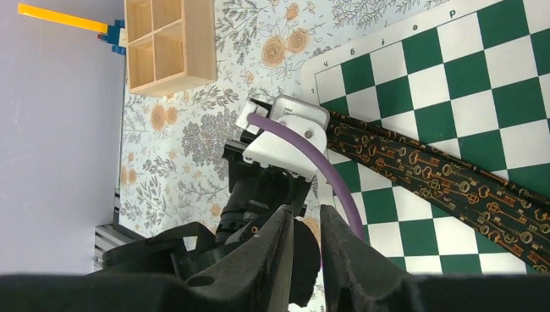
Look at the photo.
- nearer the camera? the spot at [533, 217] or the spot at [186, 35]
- the spot at [533, 217]
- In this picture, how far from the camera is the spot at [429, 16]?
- 35.3 centimeters
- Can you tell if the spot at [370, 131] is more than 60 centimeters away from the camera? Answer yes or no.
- no
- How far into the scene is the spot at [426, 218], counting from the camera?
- 35.5 centimeters
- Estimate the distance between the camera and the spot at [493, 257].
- 31.4 centimeters
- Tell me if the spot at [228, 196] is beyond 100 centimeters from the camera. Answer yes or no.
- no
